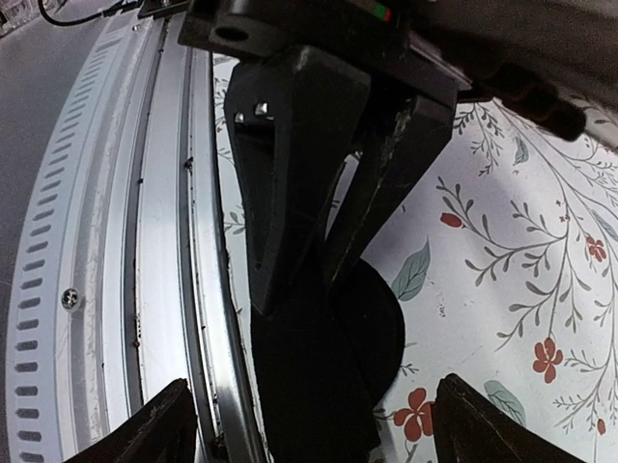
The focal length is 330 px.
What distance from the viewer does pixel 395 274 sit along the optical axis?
0.13m

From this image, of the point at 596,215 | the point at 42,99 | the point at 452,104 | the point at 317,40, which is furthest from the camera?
the point at 42,99

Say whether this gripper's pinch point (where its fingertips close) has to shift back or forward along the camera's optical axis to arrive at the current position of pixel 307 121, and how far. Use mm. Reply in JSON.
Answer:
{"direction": "back", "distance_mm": 23}

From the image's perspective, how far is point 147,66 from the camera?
21.8 cm

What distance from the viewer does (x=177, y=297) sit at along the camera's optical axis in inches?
5.04

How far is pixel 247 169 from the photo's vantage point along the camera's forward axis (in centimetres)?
11.1

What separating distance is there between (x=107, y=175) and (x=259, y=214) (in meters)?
0.11

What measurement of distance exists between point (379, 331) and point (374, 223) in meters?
0.04

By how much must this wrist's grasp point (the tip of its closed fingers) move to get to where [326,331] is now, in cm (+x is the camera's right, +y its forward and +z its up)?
(0.4, 0.5, 2.1)

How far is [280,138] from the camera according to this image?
3.02 inches

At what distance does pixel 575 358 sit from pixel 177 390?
0.16 m

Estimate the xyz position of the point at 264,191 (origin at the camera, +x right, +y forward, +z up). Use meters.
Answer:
(-0.016, 0.112, 0.013)

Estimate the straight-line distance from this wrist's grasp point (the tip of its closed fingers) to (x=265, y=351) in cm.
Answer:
2.1

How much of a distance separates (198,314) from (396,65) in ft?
0.37

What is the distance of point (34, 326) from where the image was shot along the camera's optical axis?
0.384 feet

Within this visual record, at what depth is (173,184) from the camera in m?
0.16

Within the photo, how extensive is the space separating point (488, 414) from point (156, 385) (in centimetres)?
11.4

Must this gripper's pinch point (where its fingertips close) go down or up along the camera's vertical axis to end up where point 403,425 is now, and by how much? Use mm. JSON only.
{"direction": "down", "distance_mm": 18}

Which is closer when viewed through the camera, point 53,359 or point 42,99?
point 53,359

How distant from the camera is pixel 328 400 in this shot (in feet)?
0.28

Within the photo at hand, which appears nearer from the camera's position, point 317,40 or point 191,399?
point 317,40

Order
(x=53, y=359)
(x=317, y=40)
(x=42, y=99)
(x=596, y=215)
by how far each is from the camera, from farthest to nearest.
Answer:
(x=42, y=99) > (x=596, y=215) > (x=53, y=359) > (x=317, y=40)

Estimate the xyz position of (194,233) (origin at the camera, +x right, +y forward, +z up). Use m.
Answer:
(-0.053, 0.143, -0.002)

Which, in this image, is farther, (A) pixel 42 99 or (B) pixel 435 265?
(A) pixel 42 99

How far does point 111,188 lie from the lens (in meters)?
0.16

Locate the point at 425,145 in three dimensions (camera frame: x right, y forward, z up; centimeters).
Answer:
(3.2, 8.7, 2.4)

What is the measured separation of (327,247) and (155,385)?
0.09 meters
